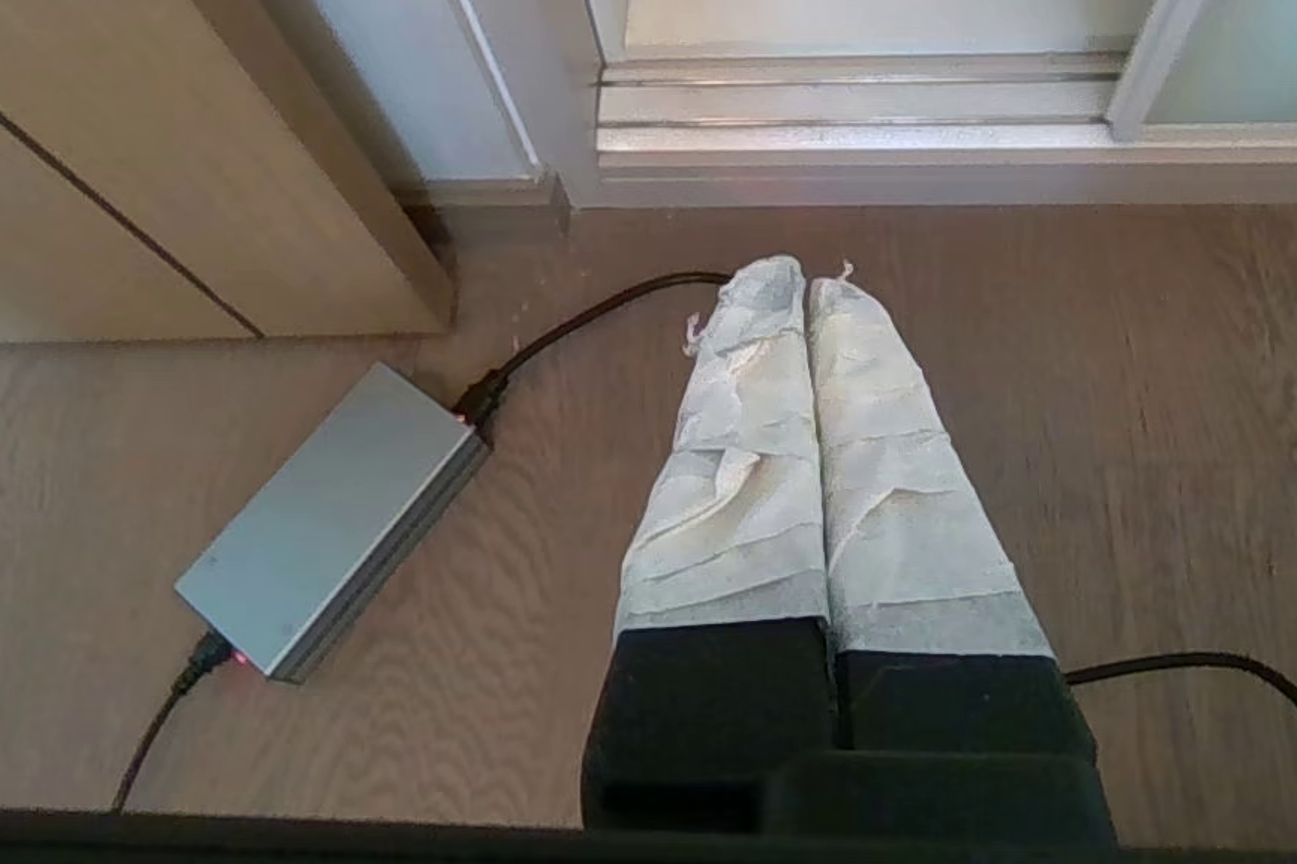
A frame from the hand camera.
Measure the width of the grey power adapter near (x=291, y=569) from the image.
About 10.7 centimeters.
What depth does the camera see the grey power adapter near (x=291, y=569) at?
About 66.1 centimeters.
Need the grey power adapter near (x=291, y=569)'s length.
About 20.6 centimeters.
